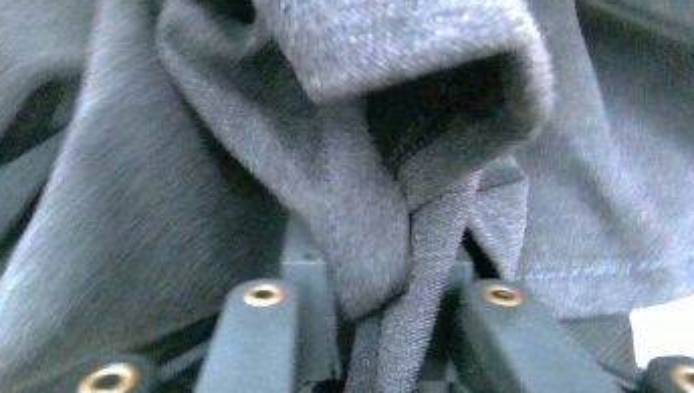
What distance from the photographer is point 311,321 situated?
0.08 m

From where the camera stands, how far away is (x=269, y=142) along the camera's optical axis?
3.32 inches

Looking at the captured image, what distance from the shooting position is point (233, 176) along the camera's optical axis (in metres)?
0.10

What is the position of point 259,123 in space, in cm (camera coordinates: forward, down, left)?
(8.5, -1.4, 1.7)

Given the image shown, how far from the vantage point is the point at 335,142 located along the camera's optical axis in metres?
0.08

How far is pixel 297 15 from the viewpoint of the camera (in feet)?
0.22

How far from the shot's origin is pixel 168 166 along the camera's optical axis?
92 mm

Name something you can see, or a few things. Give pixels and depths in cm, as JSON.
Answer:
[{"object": "dark grey garment", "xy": [194, 160], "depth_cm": 9.5}]

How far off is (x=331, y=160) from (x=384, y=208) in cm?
1.3

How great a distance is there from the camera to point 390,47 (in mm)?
65

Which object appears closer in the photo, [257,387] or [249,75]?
[257,387]

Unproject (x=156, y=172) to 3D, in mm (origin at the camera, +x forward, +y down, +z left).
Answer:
(91, -5, 41)

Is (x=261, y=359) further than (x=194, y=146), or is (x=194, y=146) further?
(x=194, y=146)

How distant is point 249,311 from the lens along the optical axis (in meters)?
0.07

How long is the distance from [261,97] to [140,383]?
5.4 cm

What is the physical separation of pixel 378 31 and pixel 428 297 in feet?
0.15

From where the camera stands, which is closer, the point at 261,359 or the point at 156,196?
the point at 261,359
